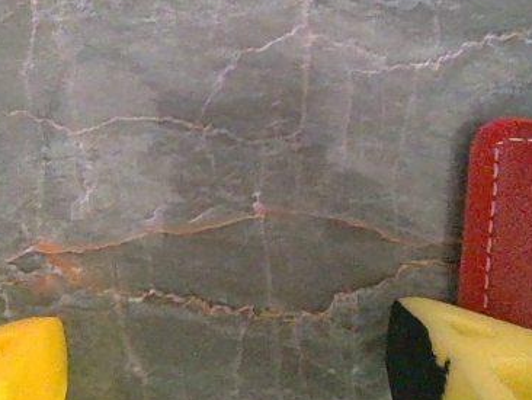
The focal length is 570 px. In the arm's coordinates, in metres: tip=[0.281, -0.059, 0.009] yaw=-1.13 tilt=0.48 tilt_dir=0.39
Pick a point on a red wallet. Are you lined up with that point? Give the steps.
Red wallet: pixel (513, 152)
Spot straight below the gripper: (225, 326)
Offset right in the image ≈ 0.046 m
Offset up in the image ≈ 0.028 m
Image right, in the arm's axes = (cos(yaw), sin(yaw)) = (cos(-1.13), sin(-1.13)) = (0.427, -0.904)
Image up, in the arm's axes = (-sin(yaw), cos(yaw)) = (0.904, 0.427)
Move = offset right * image right + offset up * image up = 0.046 * (0.427, -0.904) + 0.028 * (0.904, 0.427) = (0.045, -0.030) m
Target = tip + move = (0.281, -0.059) + (0.045, -0.030) = (0.326, -0.089) m
Distance to move = sqrt(0.045^2 + (-0.030)^2) = 0.054 m
Lined up (within 0.02 m)? 0.054 >= 0.02, so no
